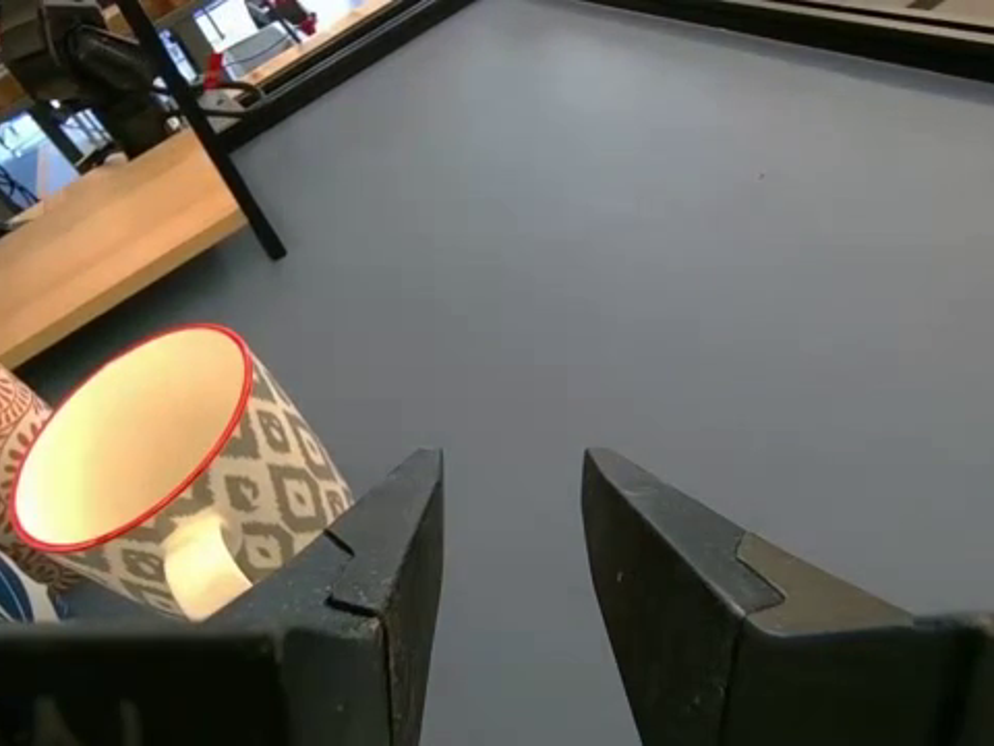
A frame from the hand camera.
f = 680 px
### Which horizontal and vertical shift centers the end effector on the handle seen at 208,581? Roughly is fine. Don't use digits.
Left: eighty millimetres, down: fifty-seven millimetres

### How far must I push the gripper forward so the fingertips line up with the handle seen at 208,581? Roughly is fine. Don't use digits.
Fifty-two millimetres

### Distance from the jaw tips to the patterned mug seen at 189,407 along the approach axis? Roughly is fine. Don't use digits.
One hundred seven millimetres

